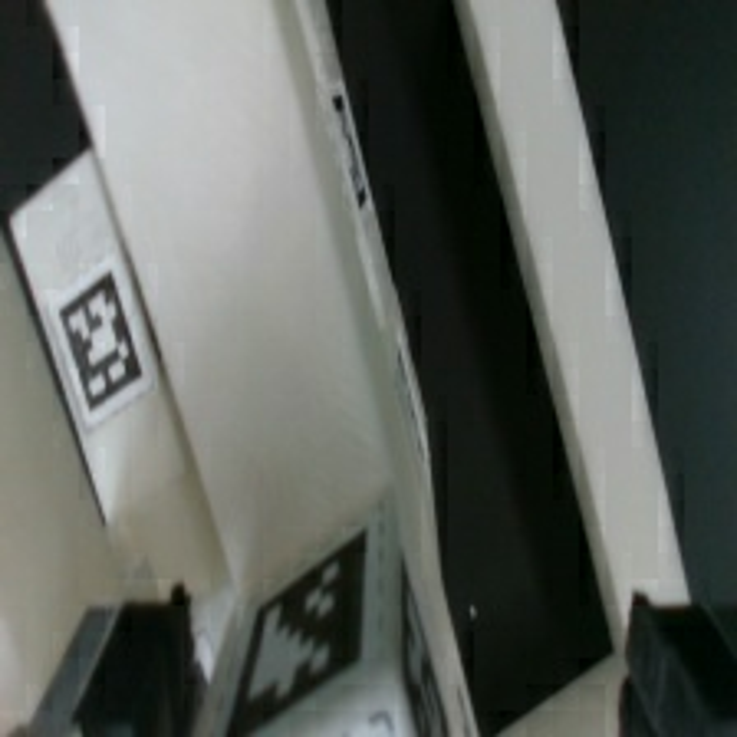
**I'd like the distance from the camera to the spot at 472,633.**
200 millimeters

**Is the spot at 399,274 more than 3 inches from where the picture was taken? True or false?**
true

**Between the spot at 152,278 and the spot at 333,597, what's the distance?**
37 millimeters

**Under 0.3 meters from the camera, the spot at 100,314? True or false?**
true

